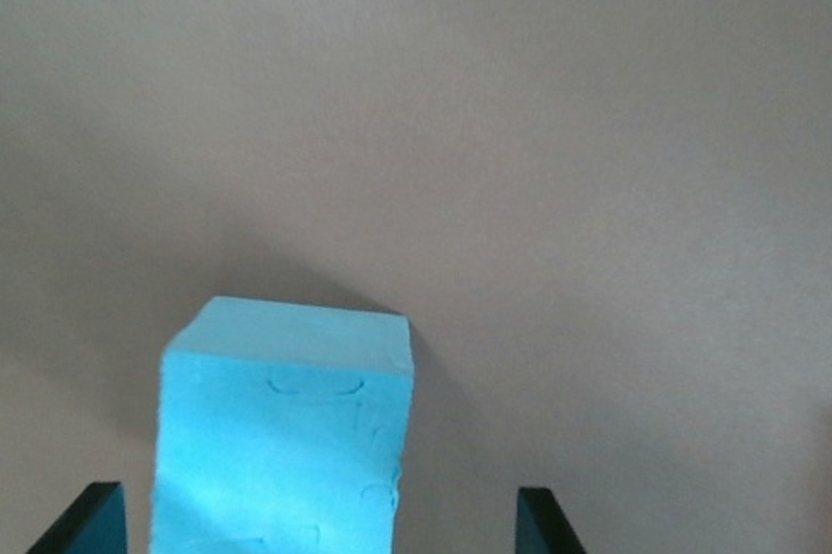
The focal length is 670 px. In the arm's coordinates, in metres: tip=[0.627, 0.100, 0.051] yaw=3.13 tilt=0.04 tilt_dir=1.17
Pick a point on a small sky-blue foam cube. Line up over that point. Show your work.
Small sky-blue foam cube: pixel (281, 451)
Going straight down, the gripper lands at: (326, 501)
Gap right in the picture ≈ -0.010 m
Gap up in the picture ≈ 0.015 m
Picture right, in the arm's axes = (cos(yaw), sin(yaw)) = (cos(3.13), sin(3.13)) = (-1.000, 0.012)
Picture up, in the arm's axes = (-sin(yaw), cos(yaw)) = (-0.012, -1.000)
Move = gap right × picture right + gap up × picture up = -0.010 × (-1.000, 0.012) + 0.015 × (-0.012, -1.000) = (0.010, -0.015) m
Target = tip + move = (0.627, 0.100) + (0.010, -0.015) = (0.637, 0.085) m
Length of the move = √(0.010² + (-0.015)²) = 0.018 m
Lined up already (within 0.02 m)? 0.018 < 0.02, so yes
